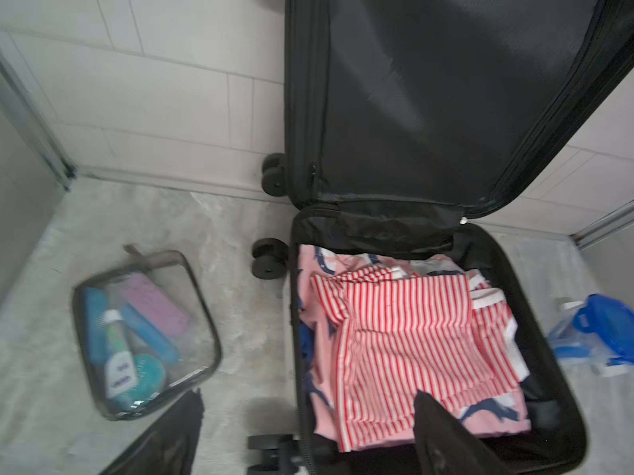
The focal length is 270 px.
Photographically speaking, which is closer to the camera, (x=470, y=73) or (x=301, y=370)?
(x=301, y=370)

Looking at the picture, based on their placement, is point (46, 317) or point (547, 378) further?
point (547, 378)

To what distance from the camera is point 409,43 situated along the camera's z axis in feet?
0.992

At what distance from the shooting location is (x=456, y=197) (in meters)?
0.458

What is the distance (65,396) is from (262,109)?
448mm

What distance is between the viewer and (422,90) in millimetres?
337

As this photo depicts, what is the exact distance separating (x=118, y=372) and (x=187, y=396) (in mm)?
320

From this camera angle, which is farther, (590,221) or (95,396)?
(590,221)

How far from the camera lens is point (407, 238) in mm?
464

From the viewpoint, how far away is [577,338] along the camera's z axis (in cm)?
38.8

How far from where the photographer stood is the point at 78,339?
0.311m

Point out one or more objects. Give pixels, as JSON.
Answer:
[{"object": "clear pouch", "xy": [144, 333]}]

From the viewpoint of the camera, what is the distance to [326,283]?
1.145 feet

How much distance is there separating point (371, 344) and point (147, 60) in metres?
0.477

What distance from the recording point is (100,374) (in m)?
0.304

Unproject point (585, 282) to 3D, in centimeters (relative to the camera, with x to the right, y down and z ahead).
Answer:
(60.8, 9.7, 62.5)

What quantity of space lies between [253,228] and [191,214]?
4.42 inches

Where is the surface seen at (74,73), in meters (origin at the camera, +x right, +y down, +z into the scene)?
(-0.349, -0.221, 0.380)
